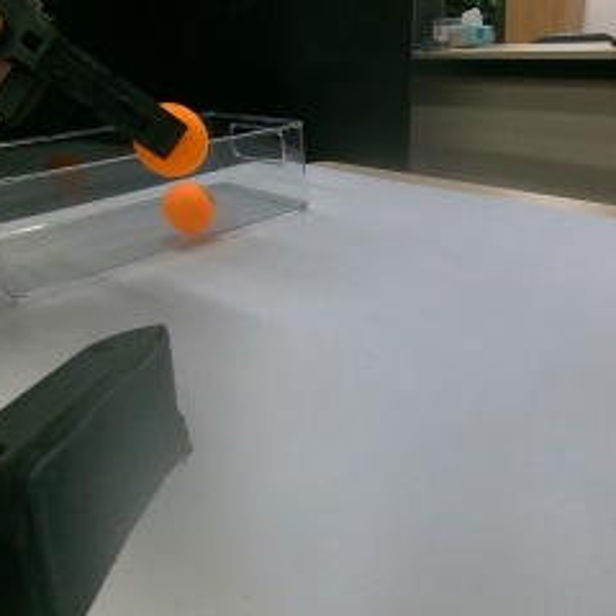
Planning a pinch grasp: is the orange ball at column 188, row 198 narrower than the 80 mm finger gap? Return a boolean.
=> True
